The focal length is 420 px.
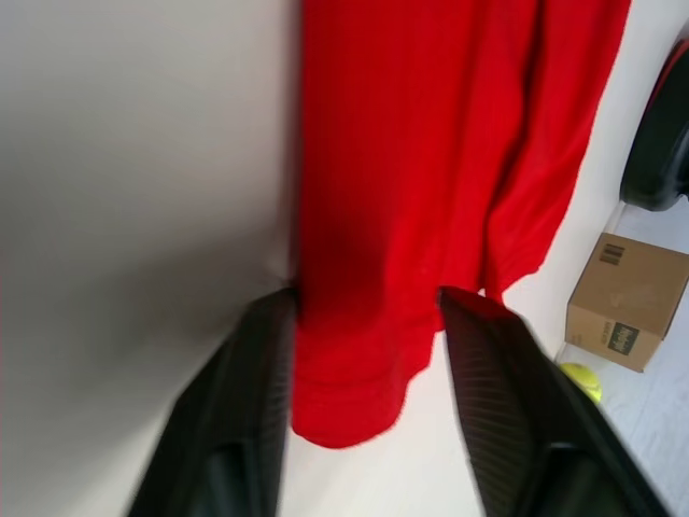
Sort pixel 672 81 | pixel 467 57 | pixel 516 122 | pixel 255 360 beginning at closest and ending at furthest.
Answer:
pixel 255 360 < pixel 467 57 < pixel 516 122 < pixel 672 81

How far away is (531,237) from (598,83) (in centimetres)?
7.1

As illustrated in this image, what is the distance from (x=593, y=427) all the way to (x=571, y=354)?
1.915ft

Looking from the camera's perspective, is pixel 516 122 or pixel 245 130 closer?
pixel 245 130

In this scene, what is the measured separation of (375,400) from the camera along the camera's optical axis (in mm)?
113

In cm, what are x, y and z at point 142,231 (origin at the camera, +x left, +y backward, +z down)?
(3.2, -6.7, -0.4)

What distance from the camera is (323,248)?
0.297ft

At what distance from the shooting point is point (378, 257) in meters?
0.10

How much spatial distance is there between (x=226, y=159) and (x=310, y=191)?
0.059 feet

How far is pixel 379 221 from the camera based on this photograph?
0.309 feet

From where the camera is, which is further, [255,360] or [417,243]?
[417,243]

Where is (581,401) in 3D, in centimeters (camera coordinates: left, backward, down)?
(-3.6, -6.3, 2.2)

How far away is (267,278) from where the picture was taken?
92 millimetres

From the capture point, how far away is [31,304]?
0.196 feet

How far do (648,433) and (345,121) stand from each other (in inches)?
25.35

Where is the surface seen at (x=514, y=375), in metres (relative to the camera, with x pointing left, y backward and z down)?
(-0.026, -0.064, 0.018)

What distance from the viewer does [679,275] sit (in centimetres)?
42.8

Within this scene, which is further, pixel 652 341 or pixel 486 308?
pixel 652 341

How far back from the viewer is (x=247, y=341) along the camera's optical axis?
67 mm

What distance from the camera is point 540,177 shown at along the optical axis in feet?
0.60

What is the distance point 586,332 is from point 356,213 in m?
0.53

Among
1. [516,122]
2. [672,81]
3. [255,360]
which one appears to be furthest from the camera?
[672,81]

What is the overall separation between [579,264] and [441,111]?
0.39 meters
